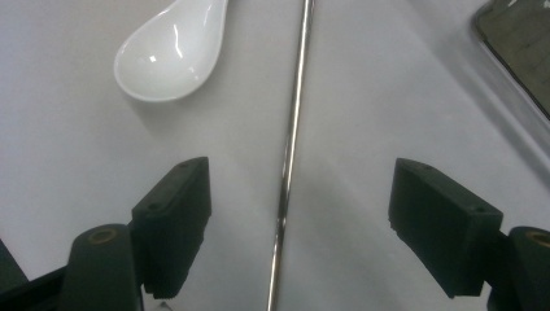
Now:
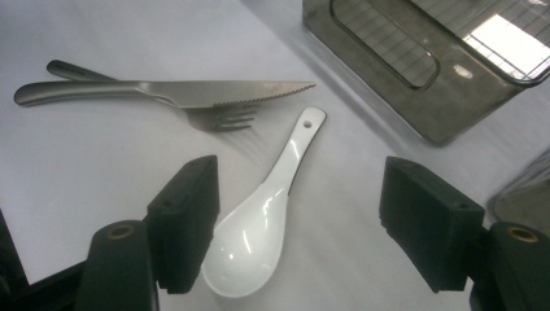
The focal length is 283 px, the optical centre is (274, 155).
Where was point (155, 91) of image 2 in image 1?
out of view
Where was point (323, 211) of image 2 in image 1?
[274, 25]
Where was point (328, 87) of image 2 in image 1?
out of view
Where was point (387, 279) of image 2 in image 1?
[343, 99]
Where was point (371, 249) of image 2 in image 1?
[328, 67]
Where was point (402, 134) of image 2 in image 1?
out of view
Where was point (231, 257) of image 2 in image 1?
[154, 63]
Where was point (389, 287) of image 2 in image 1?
[345, 107]
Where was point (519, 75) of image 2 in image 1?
out of view
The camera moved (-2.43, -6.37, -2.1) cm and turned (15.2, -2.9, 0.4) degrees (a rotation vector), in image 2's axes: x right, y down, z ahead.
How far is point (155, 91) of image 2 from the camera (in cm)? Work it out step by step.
Match in image 1: out of view, so can't triangulate
Depth ≈ 20.3 cm
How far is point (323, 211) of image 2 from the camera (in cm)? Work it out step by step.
Match in image 1: (274, 25)
Lens distortion: small
Corrected for the turn = (274, 25) rotated by (-15.2, 2.9, -0.4) degrees = (287, 108)
Parallax in y = 108 - 211 = -103 px
Pixels from centre = 108 - 155 = -47 px
Depth = (focal length × move down - pixels from centre × move ahead) / parallax = (283 × (-6.37) - (-47) × (-2.1)) / (-103) = (-1802.71 - 98.7) / (-103) = -1901.41 / (-103) = 18.5 cm
